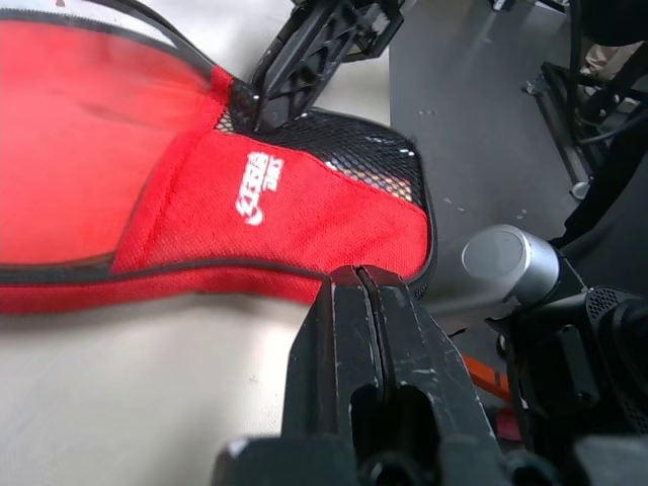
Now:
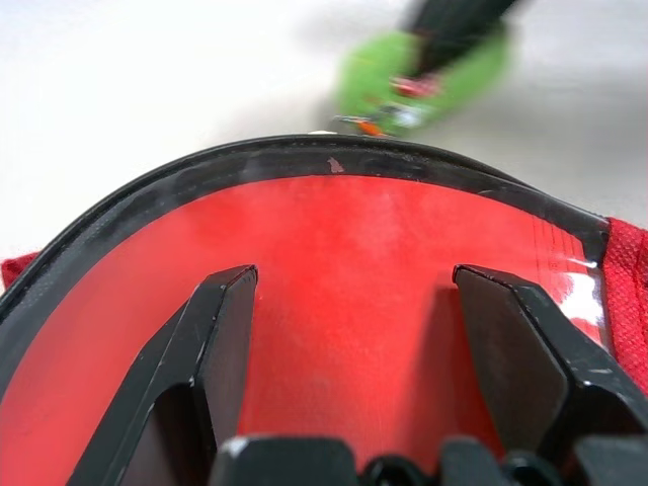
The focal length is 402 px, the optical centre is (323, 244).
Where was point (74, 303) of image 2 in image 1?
out of view
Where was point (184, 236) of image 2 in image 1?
out of view
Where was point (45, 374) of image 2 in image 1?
out of view
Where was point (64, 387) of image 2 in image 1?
out of view
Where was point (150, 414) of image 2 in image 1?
on the gripper
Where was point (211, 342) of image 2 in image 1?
on the gripper
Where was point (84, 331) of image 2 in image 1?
out of view
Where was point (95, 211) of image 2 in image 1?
out of view
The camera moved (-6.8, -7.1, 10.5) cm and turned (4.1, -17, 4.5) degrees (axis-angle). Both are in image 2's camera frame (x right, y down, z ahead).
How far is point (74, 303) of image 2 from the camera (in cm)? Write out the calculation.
Same point in image 1: out of view, so can't triangulate
Depth ≈ 11.2 cm
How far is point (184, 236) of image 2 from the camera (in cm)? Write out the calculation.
Same point in image 1: out of view, so can't triangulate
Depth ≈ 12.8 cm
